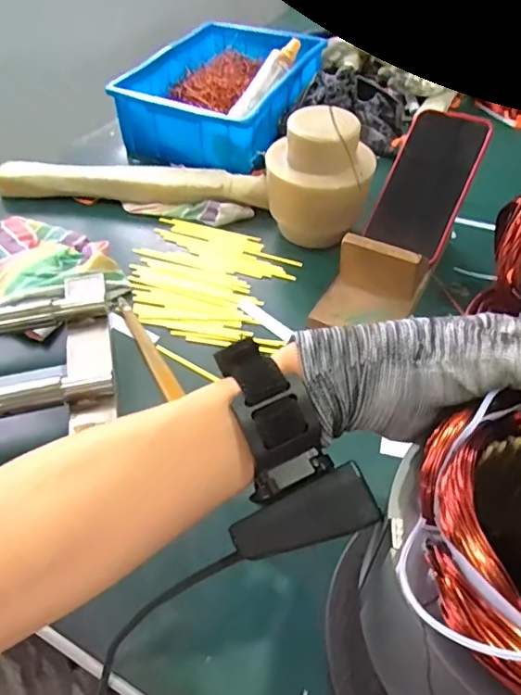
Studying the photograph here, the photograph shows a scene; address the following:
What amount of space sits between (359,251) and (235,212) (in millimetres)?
187

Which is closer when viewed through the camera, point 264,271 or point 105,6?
point 264,271

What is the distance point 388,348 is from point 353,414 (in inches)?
1.44

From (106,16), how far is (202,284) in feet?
4.242

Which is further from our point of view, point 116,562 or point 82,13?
point 82,13

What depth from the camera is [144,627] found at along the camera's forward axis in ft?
1.138

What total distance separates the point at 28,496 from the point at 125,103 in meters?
0.592

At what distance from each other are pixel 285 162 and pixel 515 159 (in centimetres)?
38.2

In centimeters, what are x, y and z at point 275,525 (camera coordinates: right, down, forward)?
(0.7, 8.5, 26.0)

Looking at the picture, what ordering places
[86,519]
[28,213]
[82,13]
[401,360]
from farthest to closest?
[82,13] > [28,213] > [401,360] > [86,519]

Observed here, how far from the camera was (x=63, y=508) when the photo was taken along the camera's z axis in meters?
0.224

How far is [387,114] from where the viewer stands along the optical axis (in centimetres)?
75.0

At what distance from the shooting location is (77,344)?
18.72 inches

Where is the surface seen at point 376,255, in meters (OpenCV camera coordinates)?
(0.108, -0.086, 0.507)

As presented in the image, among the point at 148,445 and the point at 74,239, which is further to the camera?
the point at 74,239

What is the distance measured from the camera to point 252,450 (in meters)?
0.252

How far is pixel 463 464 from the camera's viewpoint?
232 mm

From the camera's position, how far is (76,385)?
1.399ft

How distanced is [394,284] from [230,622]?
318 mm

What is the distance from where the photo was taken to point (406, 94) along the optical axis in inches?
31.76

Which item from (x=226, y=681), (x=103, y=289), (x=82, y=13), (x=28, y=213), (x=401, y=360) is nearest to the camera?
(x=401, y=360)

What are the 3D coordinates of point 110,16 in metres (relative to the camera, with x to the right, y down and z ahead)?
(-0.408, -0.903, 1.485)

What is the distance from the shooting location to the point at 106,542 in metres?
0.233
